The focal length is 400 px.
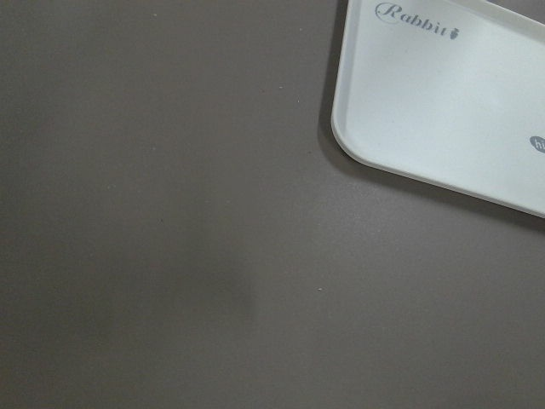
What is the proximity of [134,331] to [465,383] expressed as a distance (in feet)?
0.703

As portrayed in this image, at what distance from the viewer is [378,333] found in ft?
0.850

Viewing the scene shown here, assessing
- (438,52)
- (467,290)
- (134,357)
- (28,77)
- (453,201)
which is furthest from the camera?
(438,52)

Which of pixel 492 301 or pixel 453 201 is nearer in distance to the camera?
pixel 492 301

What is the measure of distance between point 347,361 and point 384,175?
140 millimetres

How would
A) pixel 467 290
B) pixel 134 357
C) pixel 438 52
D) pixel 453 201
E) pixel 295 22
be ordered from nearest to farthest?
pixel 134 357 < pixel 467 290 < pixel 453 201 < pixel 295 22 < pixel 438 52

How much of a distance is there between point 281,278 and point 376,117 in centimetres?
15.7

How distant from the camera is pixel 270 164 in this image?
28.3 centimetres

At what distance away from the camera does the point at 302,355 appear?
242mm

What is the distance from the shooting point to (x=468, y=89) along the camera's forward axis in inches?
14.20

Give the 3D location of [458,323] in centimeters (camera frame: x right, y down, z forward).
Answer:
(12.9, 8.1, 27.6)

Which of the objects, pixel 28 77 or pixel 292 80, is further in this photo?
pixel 292 80

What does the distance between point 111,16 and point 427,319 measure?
0.316 meters

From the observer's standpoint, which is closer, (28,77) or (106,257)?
(106,257)

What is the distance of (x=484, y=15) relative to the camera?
404 mm

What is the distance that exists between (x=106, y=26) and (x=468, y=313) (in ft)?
1.096

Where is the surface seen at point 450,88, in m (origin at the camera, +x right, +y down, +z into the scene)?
(0.159, -0.106, 0.355)

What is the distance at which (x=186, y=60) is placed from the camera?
0.297 m

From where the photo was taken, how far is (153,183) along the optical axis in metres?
0.257

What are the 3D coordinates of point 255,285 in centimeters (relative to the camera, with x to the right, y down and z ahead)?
(-1.1, 4.9, 25.0)

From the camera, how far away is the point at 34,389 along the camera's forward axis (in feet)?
0.665

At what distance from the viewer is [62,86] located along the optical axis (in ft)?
0.871

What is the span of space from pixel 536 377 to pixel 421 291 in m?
0.101
